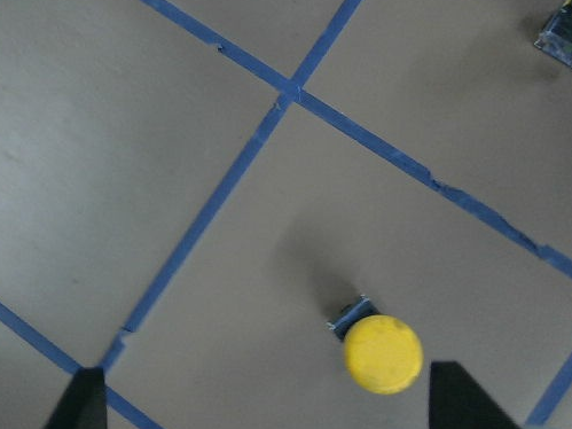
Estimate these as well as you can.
> With respect to the gripper, is the yellow cap seen at (x=384, y=353) located on the left or on the right?
Right.
> How far in the gripper's pointing direction does the yellow cap seen at (x=384, y=353) lie beyond the fingertips? (in metres)
Approx. 0.116 meters.
